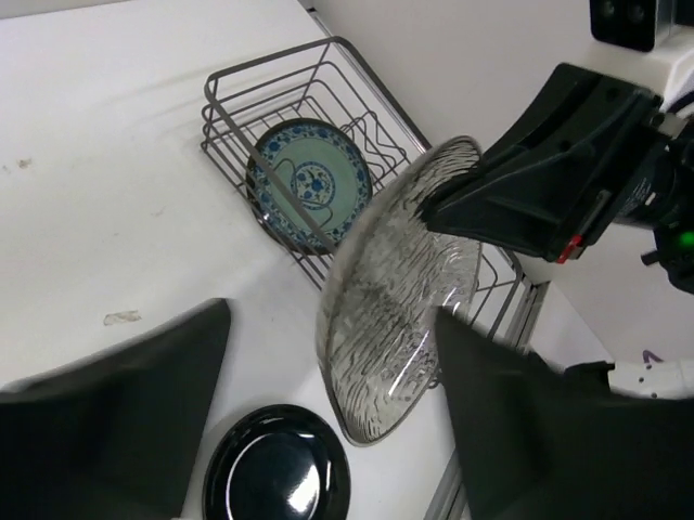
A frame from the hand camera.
If you measured straight from point x=465, y=425 to point x=128, y=287 with a ruler, what would you get? -> ~14.7 inches
In this photo, does point x=348, y=338 lie less than 20 inches from the point the shot was taken from? (yes/no) -> yes
Work out how far point x=622, y=294 is from the camera's viewpoint. -> About 30.7 inches from the camera.
How far into the scene is point x=165, y=386, counting from the camera? -> I'd estimate 3.9 inches.
What's the depth of point x=348, y=385 in this frame? -> Roughly 7.4 inches from the viewpoint.
Need to know the nearer one: point x=328, y=36 or point x=465, y=425. -> Point x=465, y=425 is closest.
how far away is point x=128, y=287 from the camera in this shot -> 15.6 inches, roughly.
